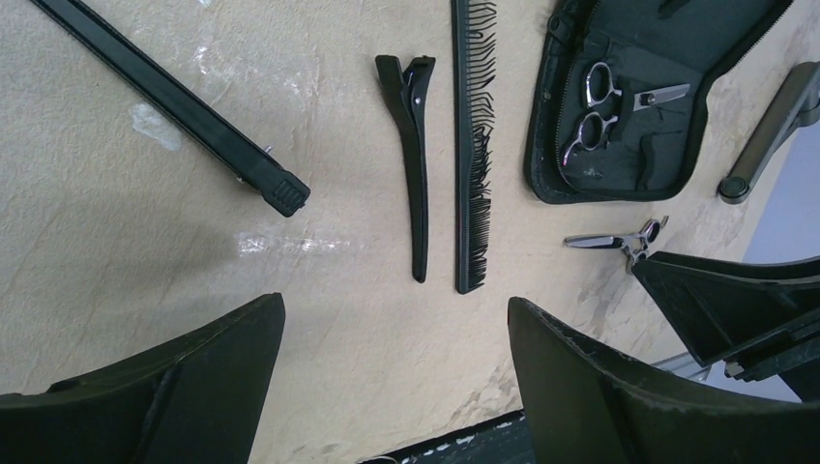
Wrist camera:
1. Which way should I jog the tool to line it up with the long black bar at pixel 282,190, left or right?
left
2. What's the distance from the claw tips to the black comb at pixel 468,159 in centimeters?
10.3 centimetres
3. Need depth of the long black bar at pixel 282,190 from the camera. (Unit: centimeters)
14.5 centimetres
